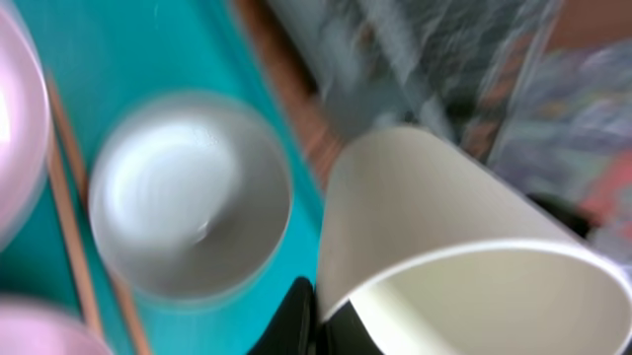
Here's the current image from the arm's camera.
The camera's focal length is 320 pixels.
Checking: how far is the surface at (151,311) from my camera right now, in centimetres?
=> Maybe 21.1 cm.
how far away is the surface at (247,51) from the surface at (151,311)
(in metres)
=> Approximately 0.197 m.
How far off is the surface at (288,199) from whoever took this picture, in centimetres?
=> It's 22.3 cm away.
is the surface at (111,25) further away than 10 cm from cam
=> Yes
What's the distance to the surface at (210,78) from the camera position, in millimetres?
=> Somewhere near 228 mm.
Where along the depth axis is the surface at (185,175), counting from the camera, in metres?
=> 0.218 m, roughly.
